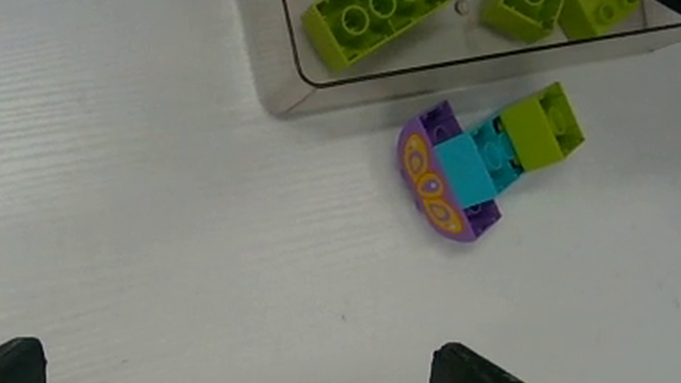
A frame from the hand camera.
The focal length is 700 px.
Moving straight along its axis, the tool tip reaches the level of the lime green brick @ (383,4) after 22 cm.
To line up with the lime green brick @ (383,4), the gripper must shift right.
